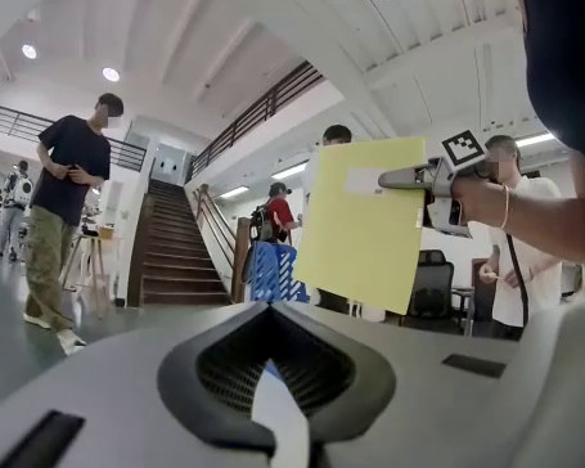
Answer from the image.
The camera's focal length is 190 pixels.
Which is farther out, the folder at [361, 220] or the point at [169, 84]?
the point at [169, 84]

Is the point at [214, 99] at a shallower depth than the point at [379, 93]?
nope

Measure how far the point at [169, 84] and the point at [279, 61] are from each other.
416 centimeters

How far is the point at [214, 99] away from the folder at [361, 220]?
789 centimeters

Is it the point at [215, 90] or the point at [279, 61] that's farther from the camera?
the point at [215, 90]

